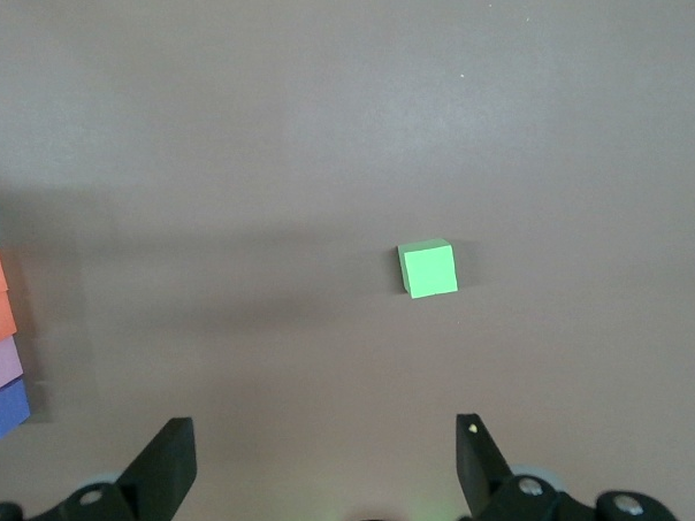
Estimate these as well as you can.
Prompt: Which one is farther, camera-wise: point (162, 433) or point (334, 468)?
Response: Point (334, 468).

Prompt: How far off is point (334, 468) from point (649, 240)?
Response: 55.6 centimetres.

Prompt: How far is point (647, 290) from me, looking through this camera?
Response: 60.6 centimetres.

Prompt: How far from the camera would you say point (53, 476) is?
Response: 68.6 centimetres.

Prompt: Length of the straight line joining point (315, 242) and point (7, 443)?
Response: 56.1 centimetres.

